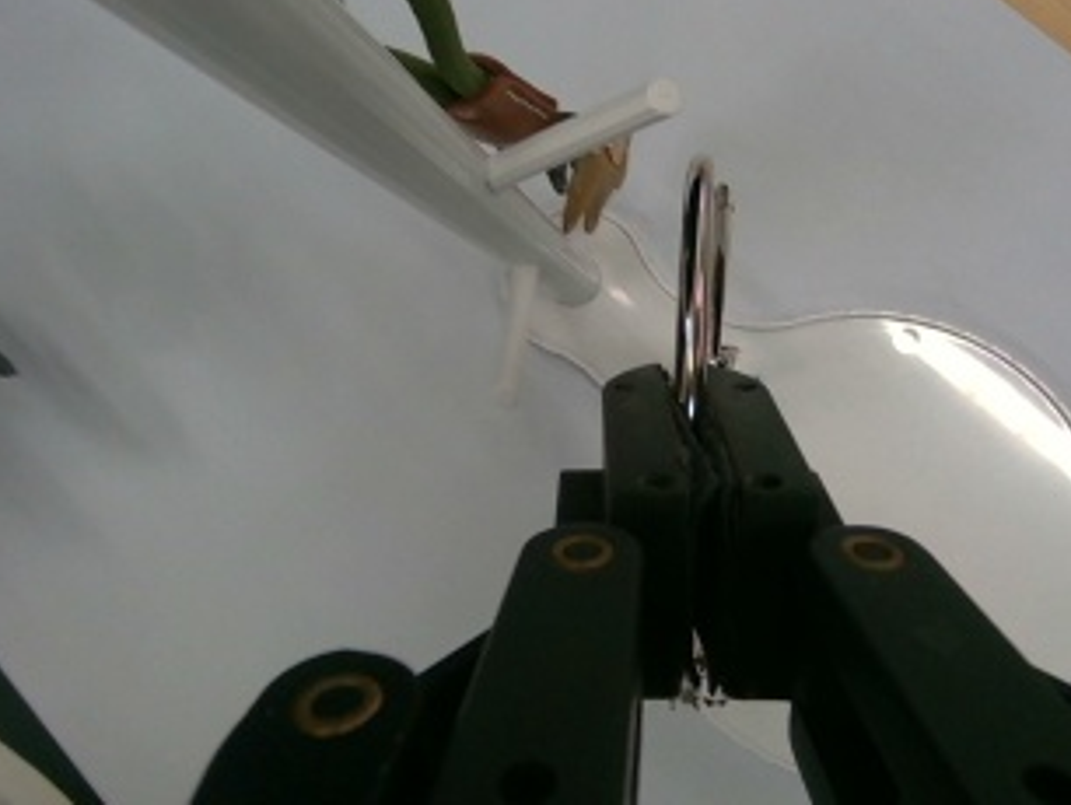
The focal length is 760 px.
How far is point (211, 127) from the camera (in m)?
0.342
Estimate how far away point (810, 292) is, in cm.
28.9
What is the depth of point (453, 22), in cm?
14.3
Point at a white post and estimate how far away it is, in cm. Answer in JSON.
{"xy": [246, 19], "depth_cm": 9.6}
